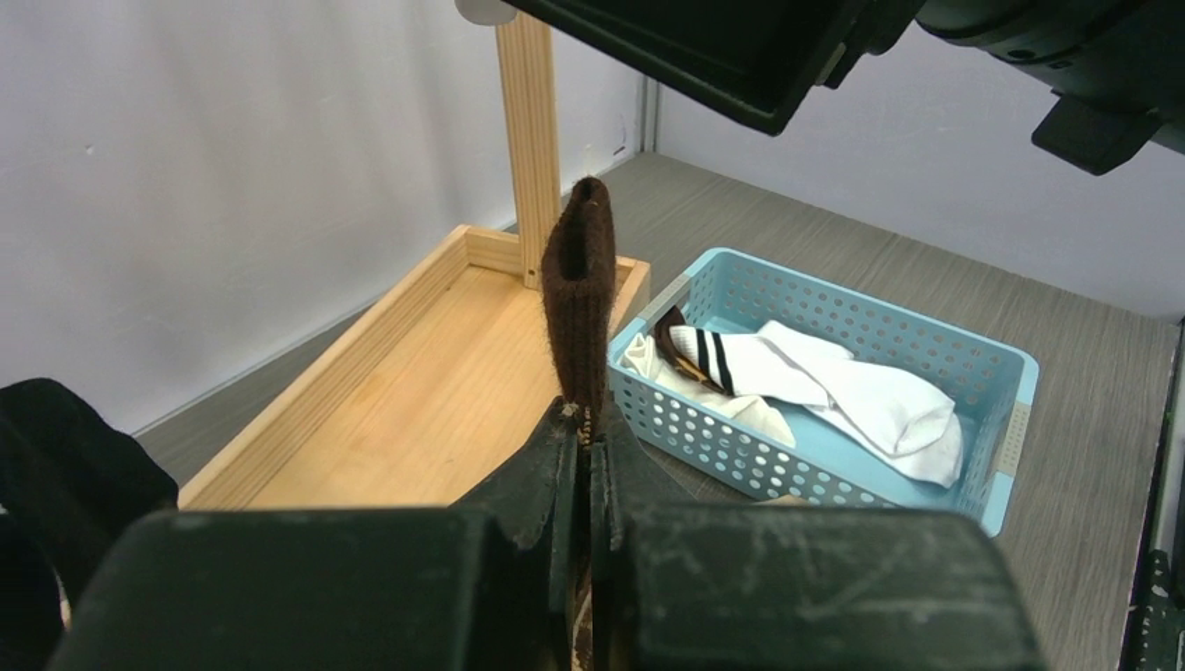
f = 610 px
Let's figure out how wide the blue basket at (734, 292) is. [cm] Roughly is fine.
30 centimeters, roughly.
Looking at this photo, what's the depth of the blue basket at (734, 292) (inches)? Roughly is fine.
24 inches.
